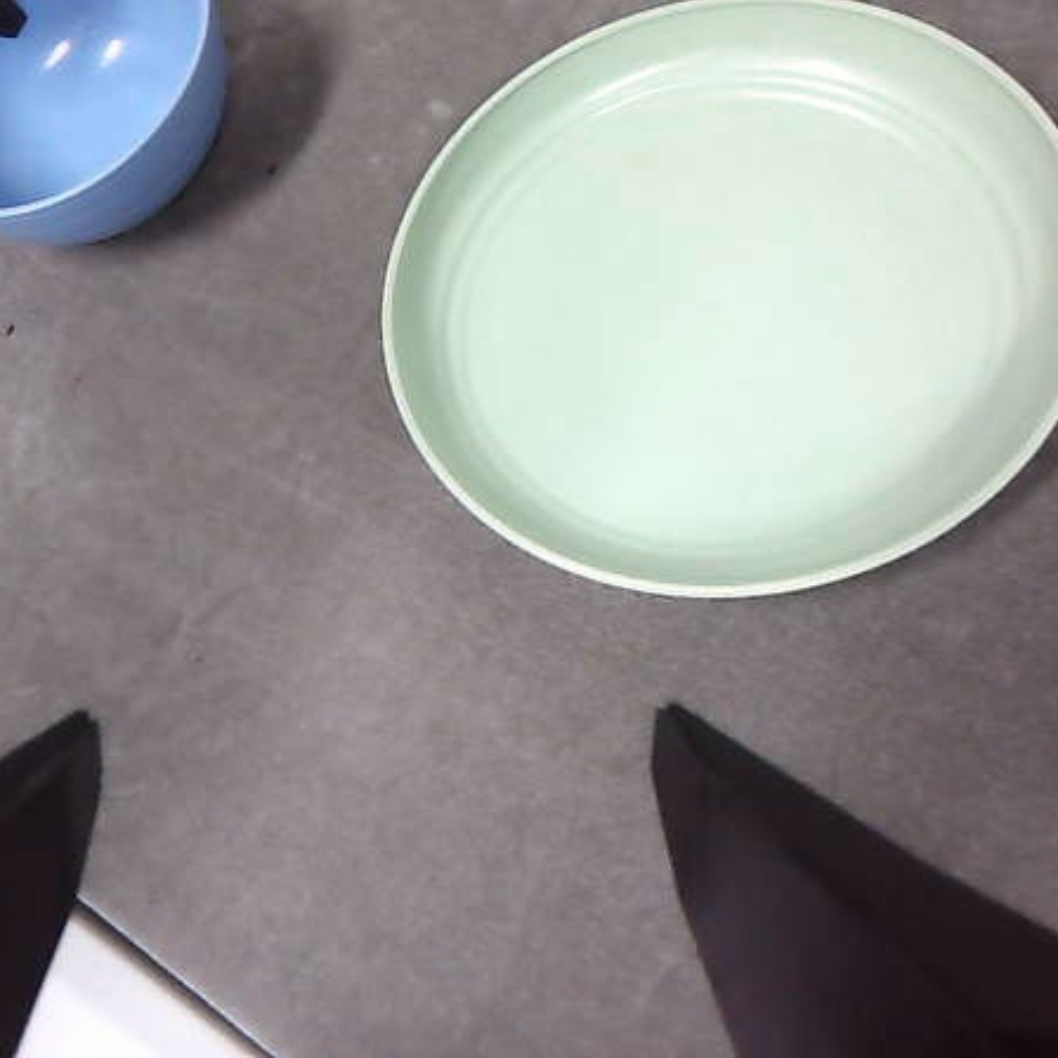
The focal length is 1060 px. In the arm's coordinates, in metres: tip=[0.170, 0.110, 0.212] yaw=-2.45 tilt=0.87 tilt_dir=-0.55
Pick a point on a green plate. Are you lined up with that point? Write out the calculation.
Green plate: pixel (742, 291)
Where the gripper would land if it went straight down: (622, 885)
Offset right in the picture ≈ 0.053 m
Offset up in the picture ≈ 0.174 m
Picture right, in the arm's axes = (cos(yaw), sin(yaw)) = (cos(-2.45), sin(-2.45)) = (-0.770, -0.638)
Picture up, in the arm's axes = (-sin(yaw), cos(yaw)) = (0.638, -0.770)
Move = offset right · picture right + offset up · picture up = 0.053 · (-0.770, -0.638) + 0.174 · (0.638, -0.770) = (0.070, -0.168) m
New position = tip + move = (0.170, 0.110) + (0.070, -0.168) = (0.240, -0.058) m
Length of the move = √(0.070² + (-0.168)²) = 0.182 m
Lined up (within 0.02 m)? 0.182 ≥ 0.02, so no
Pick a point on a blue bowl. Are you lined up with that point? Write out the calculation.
Blue bowl: pixel (50, 135)
Where the gripper would land if it went straight down: (622, 885)
Offset right in the picture ≈ -0.207 m
Offset up in the picture ≈ 0.297 m
Picture right, in the arm's axes = (cos(yaw), sin(yaw)) = (cos(-2.45), sin(-2.45)) = (-0.770, -0.638)
Picture up, in the arm's axes = (-sin(yaw), cos(yaw)) = (0.638, -0.770)
Move = offset right · picture right + offset up · picture up = -0.207 · (-0.770, -0.638) + 0.297 · (0.638, -0.770) = (0.349, -0.097) m
New position = tip + move = (0.170, 0.110) + (0.349, -0.097) = (0.519, 0.013) m
Length of the move = √(0.349² + (-0.097)²) = 0.362 m
Lined up (within 0.02 m)? 0.362 ≥ 0.02, so no
